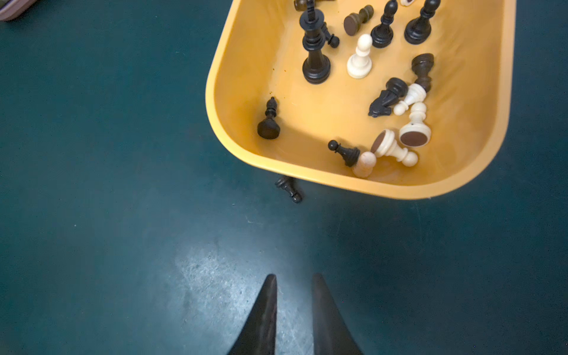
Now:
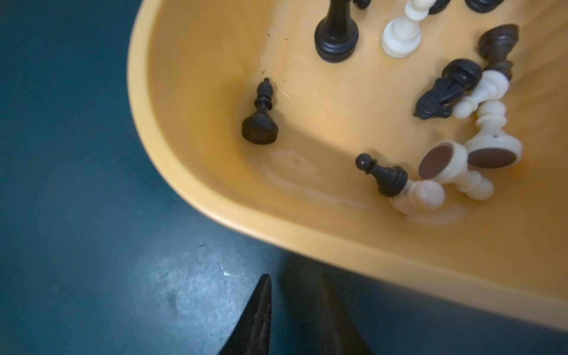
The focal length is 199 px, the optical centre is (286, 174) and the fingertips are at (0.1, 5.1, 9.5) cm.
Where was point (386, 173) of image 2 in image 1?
[346, 151]
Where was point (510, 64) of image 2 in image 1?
[429, 78]
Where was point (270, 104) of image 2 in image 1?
[275, 113]
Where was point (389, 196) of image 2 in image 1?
[350, 166]
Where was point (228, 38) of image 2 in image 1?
[247, 73]
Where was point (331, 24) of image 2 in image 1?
[311, 61]
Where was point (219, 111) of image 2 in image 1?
[244, 119]
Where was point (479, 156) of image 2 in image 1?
[406, 138]
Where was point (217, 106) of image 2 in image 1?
[243, 116]
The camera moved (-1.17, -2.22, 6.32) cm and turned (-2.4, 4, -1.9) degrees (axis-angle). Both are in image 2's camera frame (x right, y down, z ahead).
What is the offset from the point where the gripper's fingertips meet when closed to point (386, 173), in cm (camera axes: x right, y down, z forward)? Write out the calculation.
Match in image 1: (346, 151)
Lens distortion: small
Corrected for the turn = (346, 151) rotated by (2.4, -4, 1.9) degrees = (332, 145)
Disparity in x = 332 - 386 = -54 px
Pixels from centre = 332 - 286 = 46 px
Depth = (focal length * move right - pixels from centre * move ahead) / disparity = (199 * (-1.17) - 46 * 6.32) / (-54) = (-232.83 - 290.72) / (-54) = -523.55 / (-54) = 9.7 cm
Right of the camera = (x - centre x) * depth / focal length = (386 - 286) * 9.7 / 199 = 4.9 cm
Down from the camera = (y - centre y) * depth / focal length = (173 - 174) * 9.7 / 199 = 0.0 cm
From the fingertips = (right, down, depth) - fingertips = (4.9, 0.0, 9.7) - (0.1, 5.1, 9.5) = (4.8, -5.1, 0.2) cm
Between the fingers? no
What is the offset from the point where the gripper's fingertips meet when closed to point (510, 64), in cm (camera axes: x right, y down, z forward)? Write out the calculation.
Match in image 1: (429, 78)
Lens distortion: small
Corrected for the turn = (429, 78) rotated by (2.4, -4, 1.9) degrees = (415, 77)
Disparity in x = 415 - 510 = -95 px
Pixels from centre = 415 - 286 = 129 px
Depth = (focal length * move right - pixels from centre * move ahead) / disparity = (199 * (-1.17) - 129 * 6.32) / (-95) = (-232.83 - 815.28) / (-95) = -1048.11 / (-95) = 11.0 cm
Right of the camera ~ 12.4 cm
Down from the camera ~ -5.7 cm
From the fingertips = (right, down, depth) - fingertips = (12.4, -5.7, 11.0) - (0.1, 5.1, 9.5) = (12.3, -10.8, 1.5) cm
Between the fingers? no
